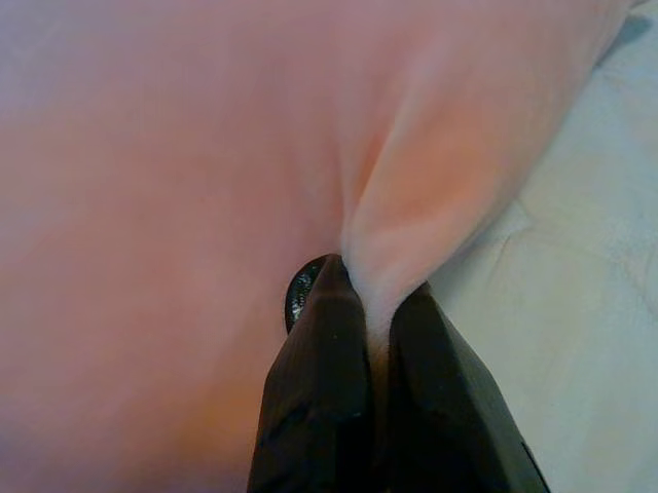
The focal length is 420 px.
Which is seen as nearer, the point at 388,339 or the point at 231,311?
the point at 388,339

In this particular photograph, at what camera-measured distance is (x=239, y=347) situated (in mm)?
92

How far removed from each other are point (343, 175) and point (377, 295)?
3.5cm

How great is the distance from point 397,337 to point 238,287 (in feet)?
0.145

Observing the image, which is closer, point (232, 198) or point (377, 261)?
point (377, 261)

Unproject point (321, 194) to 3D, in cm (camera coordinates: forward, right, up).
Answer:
(9.8, -0.2, 1.1)

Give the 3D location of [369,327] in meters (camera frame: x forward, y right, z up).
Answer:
(0.070, 0.007, -0.014)

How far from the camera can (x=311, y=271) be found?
8.5 cm

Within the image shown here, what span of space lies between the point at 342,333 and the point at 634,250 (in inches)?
5.62

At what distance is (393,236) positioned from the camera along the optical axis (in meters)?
0.076

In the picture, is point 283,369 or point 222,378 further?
point 222,378

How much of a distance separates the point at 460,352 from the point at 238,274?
0.054m

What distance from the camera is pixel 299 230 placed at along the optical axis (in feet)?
0.323

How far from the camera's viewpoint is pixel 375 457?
0.064 meters

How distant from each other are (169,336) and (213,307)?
0.011m

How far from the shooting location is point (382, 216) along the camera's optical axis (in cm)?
7.9

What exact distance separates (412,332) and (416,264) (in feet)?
0.043

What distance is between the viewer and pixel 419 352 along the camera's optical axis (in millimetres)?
64

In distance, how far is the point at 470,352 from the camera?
0.217ft

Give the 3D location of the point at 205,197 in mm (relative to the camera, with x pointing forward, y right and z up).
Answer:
(101, -30, 11)

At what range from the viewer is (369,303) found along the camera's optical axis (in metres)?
0.071
